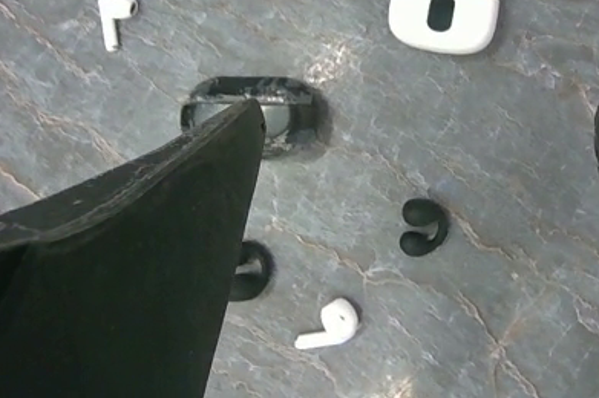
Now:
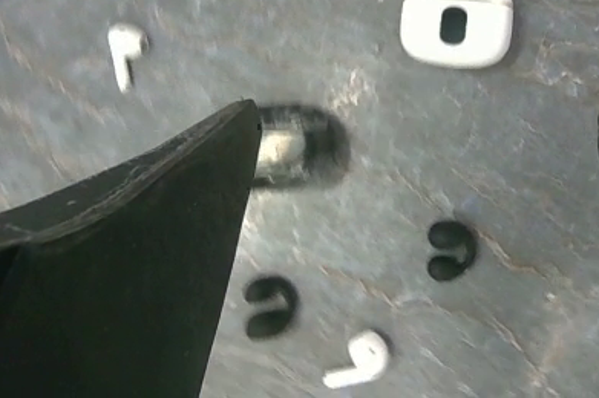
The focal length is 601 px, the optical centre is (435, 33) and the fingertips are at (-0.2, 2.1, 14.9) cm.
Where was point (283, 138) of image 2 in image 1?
[268, 110]
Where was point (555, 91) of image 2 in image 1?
[533, 82]
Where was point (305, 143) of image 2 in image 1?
[289, 116]
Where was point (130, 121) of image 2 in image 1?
[116, 83]
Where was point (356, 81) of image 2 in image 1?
[342, 59]
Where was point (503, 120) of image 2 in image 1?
[481, 106]
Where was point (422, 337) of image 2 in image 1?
[390, 307]
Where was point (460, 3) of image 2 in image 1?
out of view
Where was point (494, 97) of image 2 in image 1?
[474, 83]
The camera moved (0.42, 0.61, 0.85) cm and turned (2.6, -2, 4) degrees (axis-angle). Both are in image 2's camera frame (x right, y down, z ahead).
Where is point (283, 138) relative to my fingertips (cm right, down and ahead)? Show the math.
In image 1: (268, 110)
Lens distortion: small
Without the rotation = (268, 110) rotated by (-2.6, 2, -4) degrees = (296, 148)
Disparity in x = 296 - 283 = 13 px
Pixels from centre = 296 - 435 = -139 px
Depth = (focal length * move right - pixels from centre * move ahead) / disparity = (601 * 0.42 - (-139) * 0.85) / 13 = (252.42 - (-118.15)) / 13 = 370.57 / 13 = 28.5 cm
Right of the camera = (x - centre x) * depth / focal length = (283 - 435) * 28.5 / 601 = -7.2 cm
Down from the camera = (y - centre y) * depth / focal length = (138 - 33) * 28.5 / 601 = 5.0 cm
Offset = (right, down, depth) - fingertips = (-7.2, 5.0, 28.5) - (-0.2, 2.1, 14.9) = (-7.0, 2.9, 13.6) cm
Would closing now pinch that exact spot? no
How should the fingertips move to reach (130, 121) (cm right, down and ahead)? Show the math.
In image 1: (116, 83)
Lens distortion: small
Without the rotation = (116, 83) rotated by (-2.6, 2, -4) degrees = (146, 131)
Disparity in x = 146 - 130 = 16 px
Pixels from centre = 146 - 435 = -289 px
Depth = (focal length * move right - pixels from centre * move ahead) / disparity = (601 * 0.42 - (-289) * 0.85) / 16 = (252.42 - (-245.65)) / 16 = 498.07 / 16 = 31.1 cm
Right of the camera = (x - centre x) * depth / focal length = (130 - 435) * 31.1 / 601 = -15.8 cm
Down from the camera = (y - centre y) * depth / focal length = (121 - 33) * 31.1 / 601 = 4.6 cm
Offset = (right, down, depth) - fingertips = (-15.8, 4.6, 31.1) - (-0.2, 2.1, 14.9) = (-15.6, 2.5, 16.2) cm
Would closing now pinch that exact spot? no
